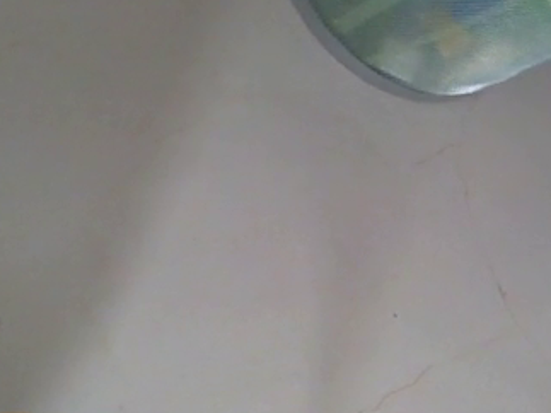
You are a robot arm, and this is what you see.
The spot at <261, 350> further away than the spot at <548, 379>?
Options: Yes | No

No

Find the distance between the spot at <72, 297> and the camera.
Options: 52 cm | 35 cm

35 cm

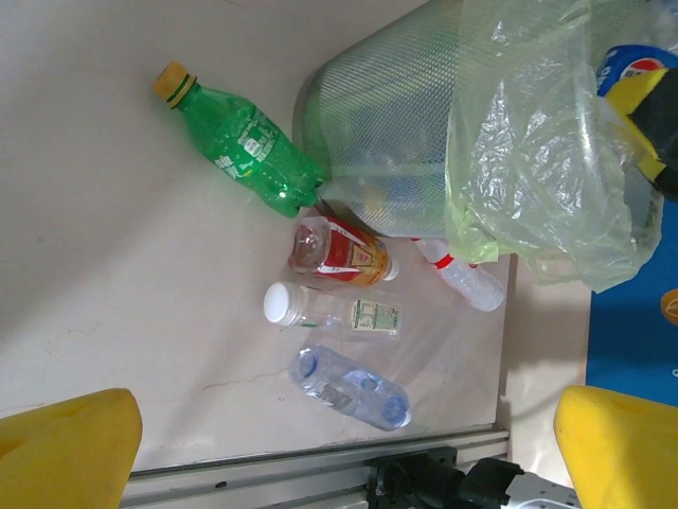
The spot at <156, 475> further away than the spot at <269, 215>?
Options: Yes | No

No

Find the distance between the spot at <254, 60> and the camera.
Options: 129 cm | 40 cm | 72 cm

40 cm

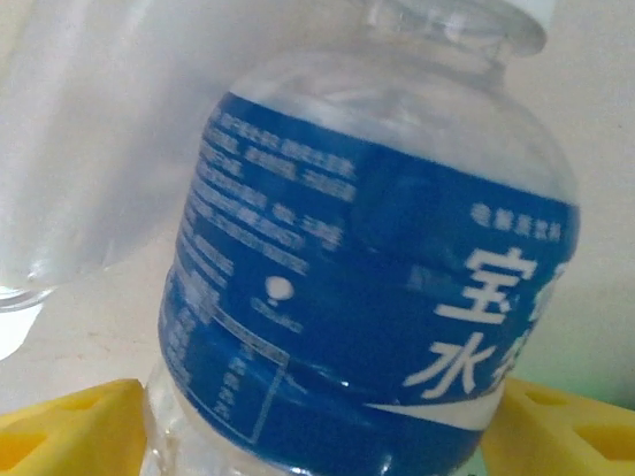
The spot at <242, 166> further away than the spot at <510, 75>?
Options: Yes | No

No

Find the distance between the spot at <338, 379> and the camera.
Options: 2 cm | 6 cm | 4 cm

6 cm

